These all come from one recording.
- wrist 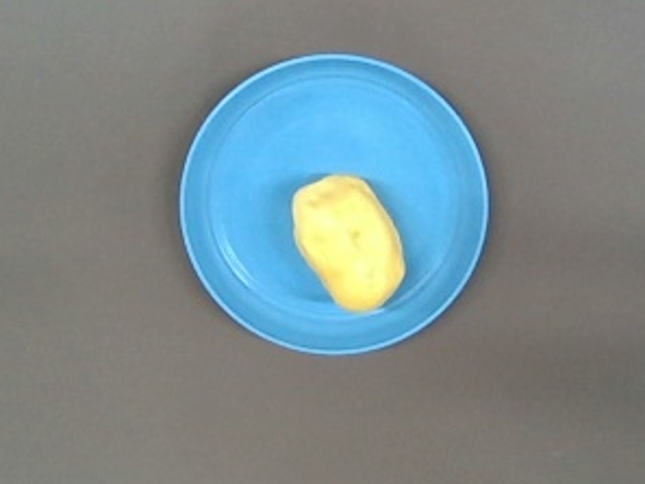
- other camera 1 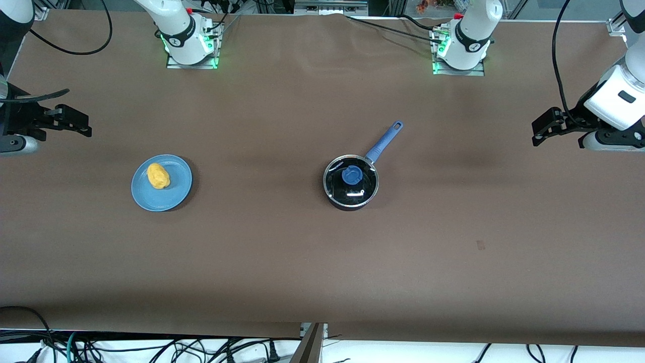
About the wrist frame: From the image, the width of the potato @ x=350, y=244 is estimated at 2.3 inches.
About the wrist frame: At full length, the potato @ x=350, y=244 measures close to 3.4 inches.
